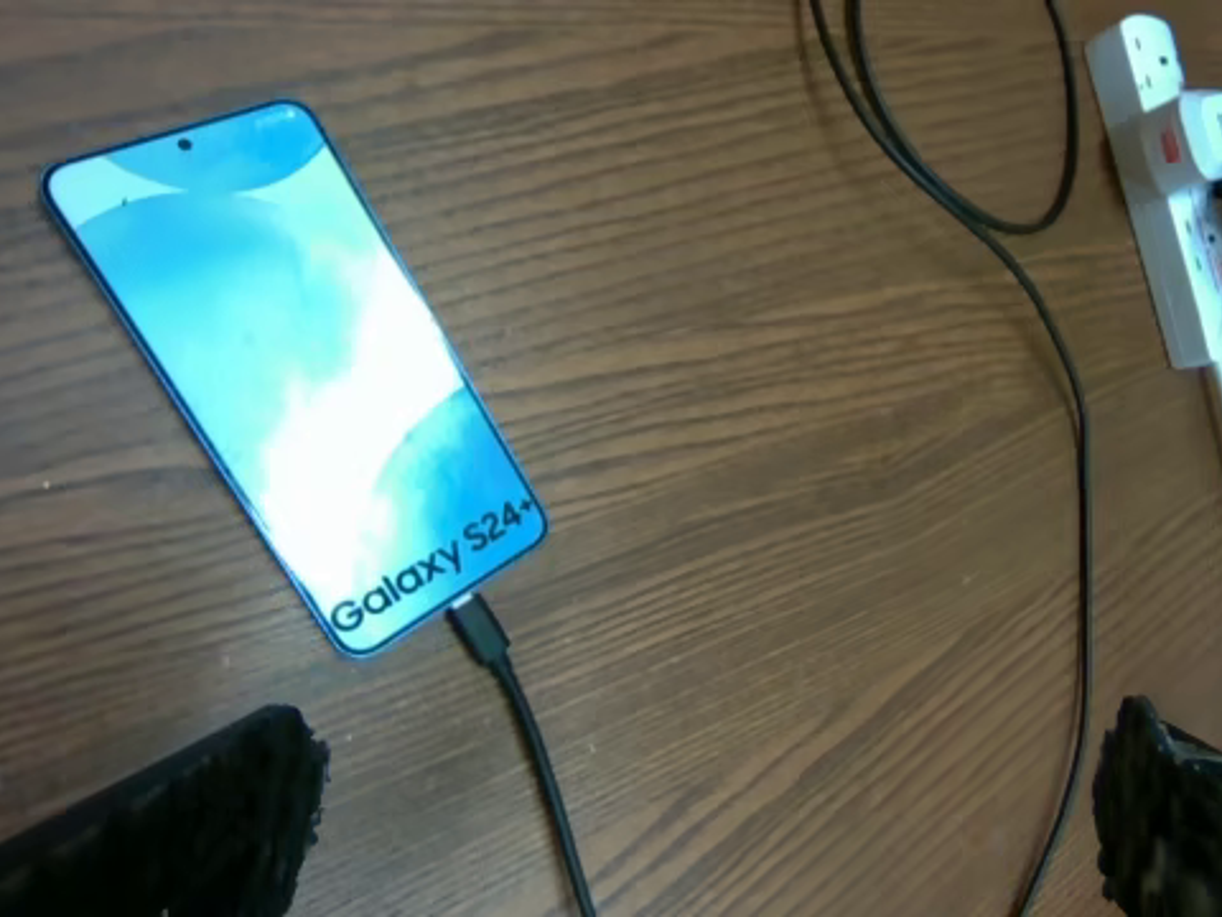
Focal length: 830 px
The phone measures 7.5 cm across.
The physical length of the phone comes to roughly 15.7 cm.
The phone appears at a camera distance of 23.6 cm.
The straight-line distance between the phone @ (217, 220) and the white adapter @ (1172, 143) is 45.8 cm.
The estimated depth of the white adapter @ (1172, 143) from the camera is 44.9 cm.
